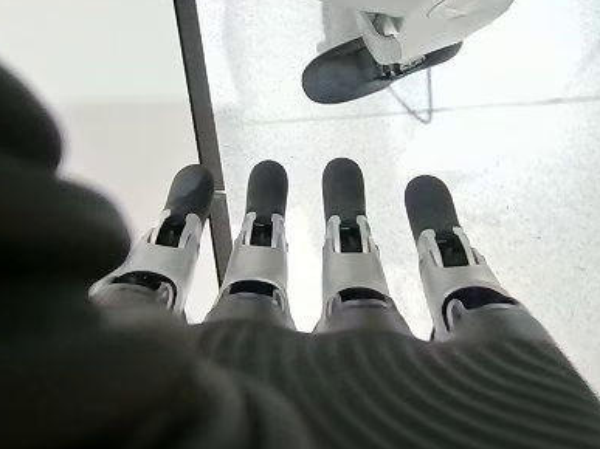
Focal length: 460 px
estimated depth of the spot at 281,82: 0.584 meters.
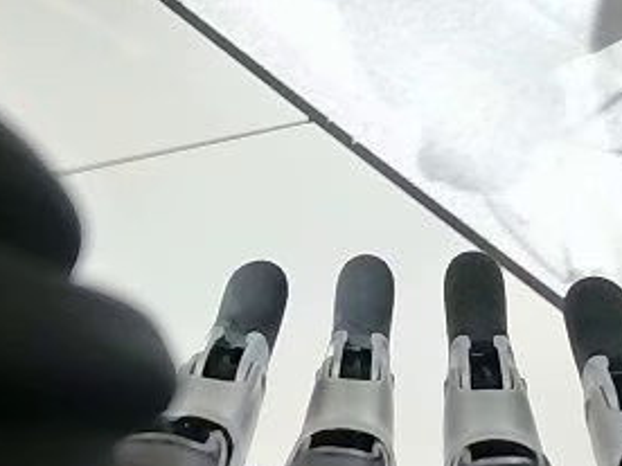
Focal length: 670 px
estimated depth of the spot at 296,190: 0.445 meters.
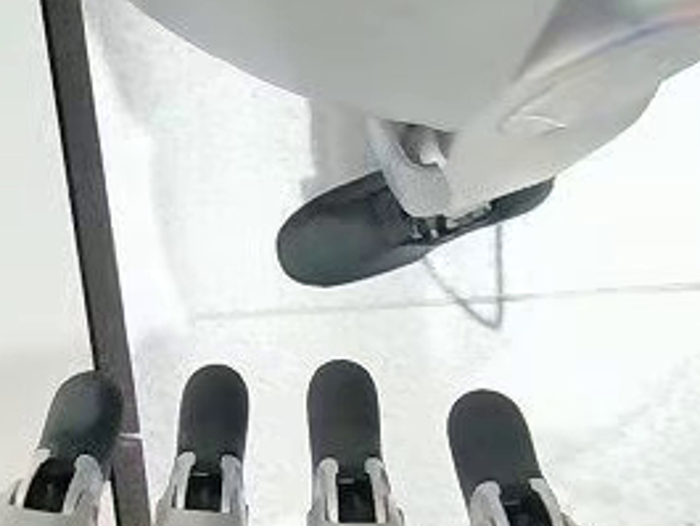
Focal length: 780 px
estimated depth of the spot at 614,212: 0.582 meters.
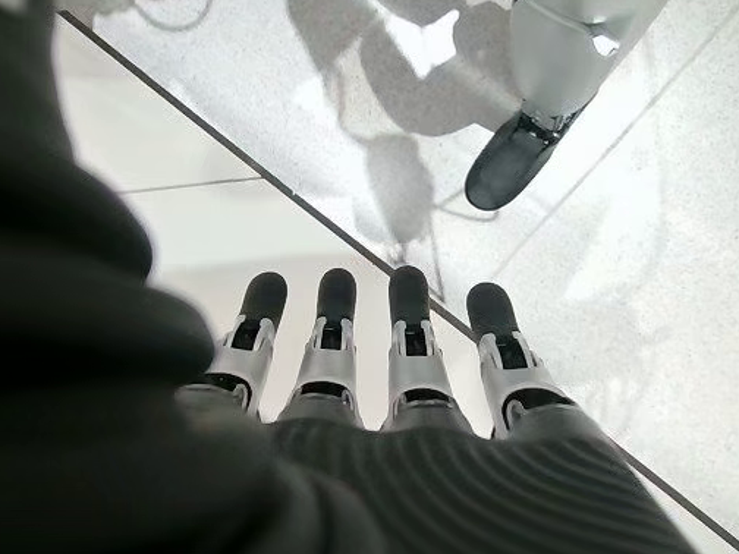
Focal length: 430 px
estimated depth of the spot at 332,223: 0.587 meters.
